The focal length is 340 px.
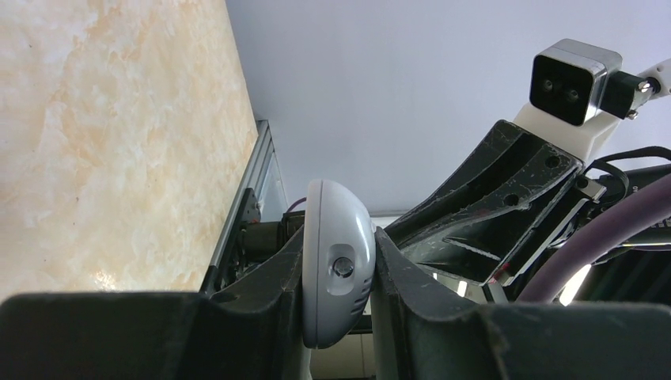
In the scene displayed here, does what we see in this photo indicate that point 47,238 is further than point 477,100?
No

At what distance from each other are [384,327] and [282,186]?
77.1 cm

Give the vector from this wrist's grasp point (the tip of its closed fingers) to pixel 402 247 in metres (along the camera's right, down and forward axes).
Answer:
(0.036, 0.014, 0.051)

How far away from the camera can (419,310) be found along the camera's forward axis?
0.062 metres

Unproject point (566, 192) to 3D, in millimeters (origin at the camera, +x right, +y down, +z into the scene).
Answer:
(142, 2, 213)

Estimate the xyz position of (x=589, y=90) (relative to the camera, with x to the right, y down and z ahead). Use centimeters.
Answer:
(14.6, -5.8, 19.9)

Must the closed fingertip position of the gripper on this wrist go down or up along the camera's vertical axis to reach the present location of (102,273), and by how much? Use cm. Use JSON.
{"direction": "down", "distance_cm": 4.0}

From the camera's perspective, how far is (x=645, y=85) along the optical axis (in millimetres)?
191

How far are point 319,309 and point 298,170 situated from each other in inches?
28.94

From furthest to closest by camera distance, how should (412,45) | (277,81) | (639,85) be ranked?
1. (277,81)
2. (412,45)
3. (639,85)

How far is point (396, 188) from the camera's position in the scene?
84.7cm

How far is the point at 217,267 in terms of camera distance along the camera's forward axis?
43.2cm

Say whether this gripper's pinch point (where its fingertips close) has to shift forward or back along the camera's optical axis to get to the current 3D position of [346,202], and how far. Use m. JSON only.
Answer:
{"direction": "back", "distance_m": 0.052}

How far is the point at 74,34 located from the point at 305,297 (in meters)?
0.258

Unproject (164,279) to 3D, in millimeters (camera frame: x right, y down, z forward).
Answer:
(-166, 84, 319)

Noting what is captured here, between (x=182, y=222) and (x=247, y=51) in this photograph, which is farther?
(x=247, y=51)

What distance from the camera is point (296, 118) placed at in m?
0.726

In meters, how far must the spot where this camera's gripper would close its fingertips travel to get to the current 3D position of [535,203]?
0.137

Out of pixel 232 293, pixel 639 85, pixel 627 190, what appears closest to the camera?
pixel 232 293

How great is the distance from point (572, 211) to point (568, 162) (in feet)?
0.120

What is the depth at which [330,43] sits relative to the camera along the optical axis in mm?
630

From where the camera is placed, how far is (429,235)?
0.202 m

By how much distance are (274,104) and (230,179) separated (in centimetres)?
25.7

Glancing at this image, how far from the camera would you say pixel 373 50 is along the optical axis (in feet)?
2.096

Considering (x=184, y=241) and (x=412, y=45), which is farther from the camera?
(x=412, y=45)

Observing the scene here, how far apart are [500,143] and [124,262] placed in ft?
0.961

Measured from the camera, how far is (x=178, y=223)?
1.153 feet
